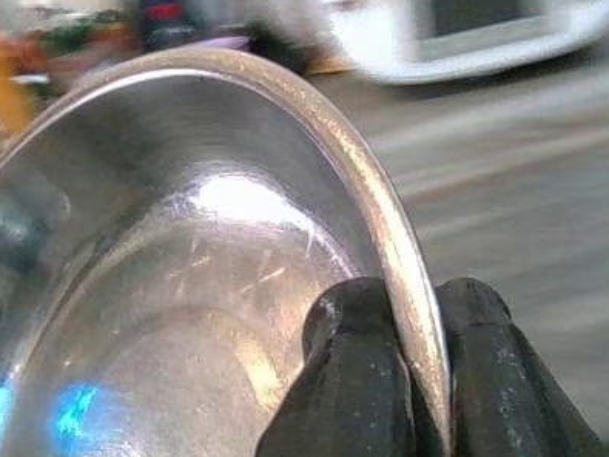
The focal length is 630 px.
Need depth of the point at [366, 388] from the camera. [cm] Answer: Roughly 7 cm.
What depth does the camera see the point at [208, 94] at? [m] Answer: Roughly 0.12 m.
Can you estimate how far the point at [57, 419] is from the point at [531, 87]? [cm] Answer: Roughly 44 cm.
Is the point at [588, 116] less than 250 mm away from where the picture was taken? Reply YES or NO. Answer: NO.
